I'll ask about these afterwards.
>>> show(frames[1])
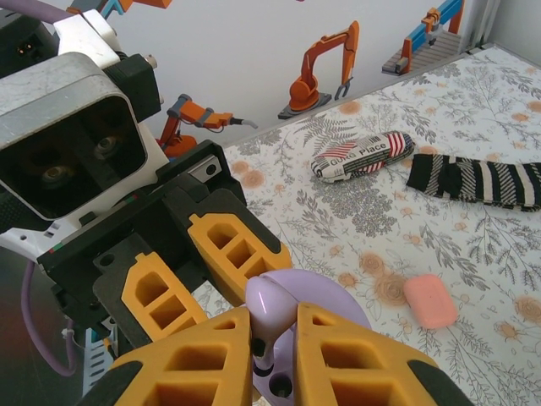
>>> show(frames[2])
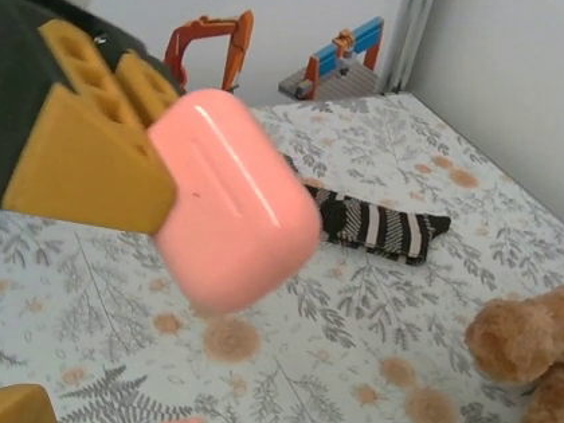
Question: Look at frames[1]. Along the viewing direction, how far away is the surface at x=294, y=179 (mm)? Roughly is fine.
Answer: 549 mm or so.

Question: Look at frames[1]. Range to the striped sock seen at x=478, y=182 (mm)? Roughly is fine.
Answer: That's 458 mm.

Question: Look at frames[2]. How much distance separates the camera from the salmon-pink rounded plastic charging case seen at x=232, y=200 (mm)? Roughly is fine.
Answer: Roughly 138 mm from the viewpoint.

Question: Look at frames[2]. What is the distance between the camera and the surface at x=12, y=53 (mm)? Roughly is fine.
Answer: Roughly 141 mm.

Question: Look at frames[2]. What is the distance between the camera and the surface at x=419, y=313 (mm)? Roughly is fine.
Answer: Its depth is about 497 mm.

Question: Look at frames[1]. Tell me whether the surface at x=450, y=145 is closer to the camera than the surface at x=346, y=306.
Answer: No

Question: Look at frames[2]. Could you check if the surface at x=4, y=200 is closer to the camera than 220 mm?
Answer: Yes

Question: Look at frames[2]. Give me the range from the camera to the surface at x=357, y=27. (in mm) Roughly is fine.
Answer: 845 mm or so.

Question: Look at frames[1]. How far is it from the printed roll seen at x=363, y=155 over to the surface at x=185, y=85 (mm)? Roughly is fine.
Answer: Approximately 340 mm.

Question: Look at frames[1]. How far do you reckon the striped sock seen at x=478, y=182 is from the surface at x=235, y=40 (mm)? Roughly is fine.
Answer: ~446 mm

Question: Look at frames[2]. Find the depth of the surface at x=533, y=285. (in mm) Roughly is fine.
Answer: Depth: 548 mm.

